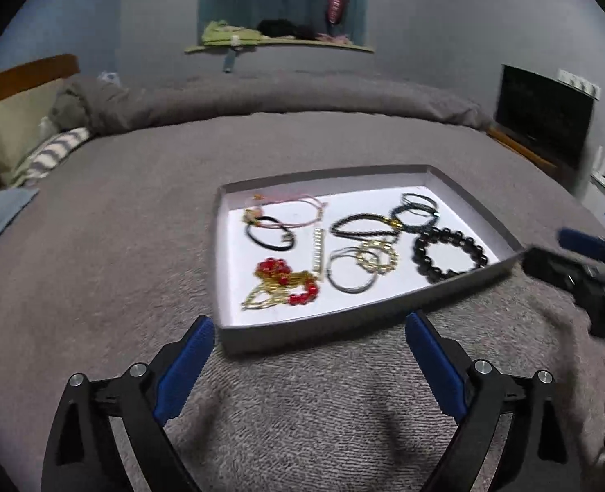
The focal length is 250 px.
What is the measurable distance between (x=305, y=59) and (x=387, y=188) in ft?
6.638

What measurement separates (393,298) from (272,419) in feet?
0.353

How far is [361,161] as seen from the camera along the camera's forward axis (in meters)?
0.402

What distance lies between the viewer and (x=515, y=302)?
6.83 inches

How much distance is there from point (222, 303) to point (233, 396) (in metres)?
0.068

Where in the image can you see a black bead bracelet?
(450, 253)

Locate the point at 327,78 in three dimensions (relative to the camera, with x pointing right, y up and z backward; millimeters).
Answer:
(78, 552, -696)

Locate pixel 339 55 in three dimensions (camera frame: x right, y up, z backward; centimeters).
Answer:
(30.3, 163.8, -170.3)

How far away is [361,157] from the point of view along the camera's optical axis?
419 mm

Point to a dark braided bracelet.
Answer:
(364, 224)

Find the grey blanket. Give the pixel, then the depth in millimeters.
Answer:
(311, 407), 131 millimeters

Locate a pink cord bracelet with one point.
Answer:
[291, 210]

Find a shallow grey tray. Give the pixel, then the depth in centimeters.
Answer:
(229,333), 13.8 centimeters

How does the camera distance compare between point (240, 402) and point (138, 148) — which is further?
point (138, 148)

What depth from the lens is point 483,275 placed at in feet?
0.580

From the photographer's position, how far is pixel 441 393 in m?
0.068

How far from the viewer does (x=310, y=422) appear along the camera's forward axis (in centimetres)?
12.3

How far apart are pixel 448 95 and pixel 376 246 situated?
946 mm

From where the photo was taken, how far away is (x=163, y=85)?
0.686 meters

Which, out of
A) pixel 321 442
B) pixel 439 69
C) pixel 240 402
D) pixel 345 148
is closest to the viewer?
pixel 321 442

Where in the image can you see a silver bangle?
(350,273)

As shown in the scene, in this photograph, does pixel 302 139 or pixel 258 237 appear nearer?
pixel 258 237

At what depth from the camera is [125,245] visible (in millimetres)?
238
